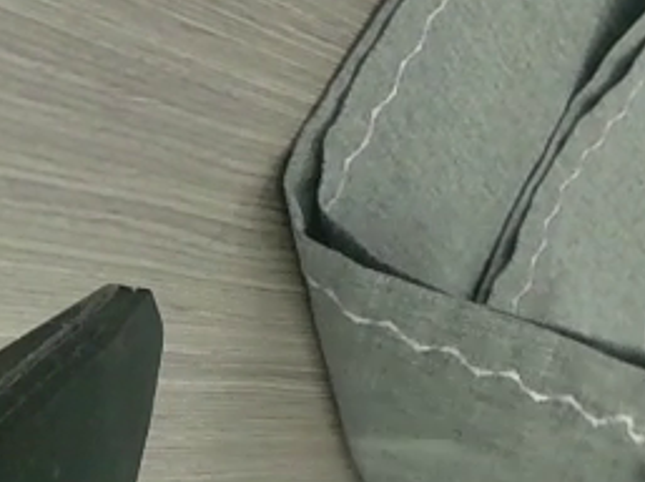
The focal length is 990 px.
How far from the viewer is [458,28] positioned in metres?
0.407

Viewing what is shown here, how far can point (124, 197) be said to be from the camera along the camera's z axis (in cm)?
31.1

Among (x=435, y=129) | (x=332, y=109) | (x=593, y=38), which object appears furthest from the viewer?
(x=593, y=38)

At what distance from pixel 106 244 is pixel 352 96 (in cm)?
11.4

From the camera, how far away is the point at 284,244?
1.190ft

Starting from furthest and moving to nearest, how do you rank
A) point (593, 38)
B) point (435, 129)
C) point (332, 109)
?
1. point (593, 38)
2. point (435, 129)
3. point (332, 109)

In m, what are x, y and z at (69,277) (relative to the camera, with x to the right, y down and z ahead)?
(-0.074, 0.010, 0.303)

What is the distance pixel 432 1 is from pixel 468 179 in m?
0.082

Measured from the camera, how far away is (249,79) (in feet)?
1.110

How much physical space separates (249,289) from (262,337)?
0.020 metres

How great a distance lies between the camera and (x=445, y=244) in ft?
1.405

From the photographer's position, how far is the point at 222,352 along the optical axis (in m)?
0.350

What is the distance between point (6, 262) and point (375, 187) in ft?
0.502

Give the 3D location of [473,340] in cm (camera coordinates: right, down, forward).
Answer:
(6.2, 4.0, 40.2)

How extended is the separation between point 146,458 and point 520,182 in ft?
0.729

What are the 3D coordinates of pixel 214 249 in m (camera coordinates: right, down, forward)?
(-0.036, 0.003, 0.339)

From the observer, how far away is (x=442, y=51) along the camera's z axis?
0.403 meters

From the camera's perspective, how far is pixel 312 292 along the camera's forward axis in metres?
0.370

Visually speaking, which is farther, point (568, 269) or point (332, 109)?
point (568, 269)

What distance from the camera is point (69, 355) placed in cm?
11.5

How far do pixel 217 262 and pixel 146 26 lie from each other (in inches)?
3.27

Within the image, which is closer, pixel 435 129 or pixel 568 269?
pixel 435 129

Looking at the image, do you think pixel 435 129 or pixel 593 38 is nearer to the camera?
pixel 435 129
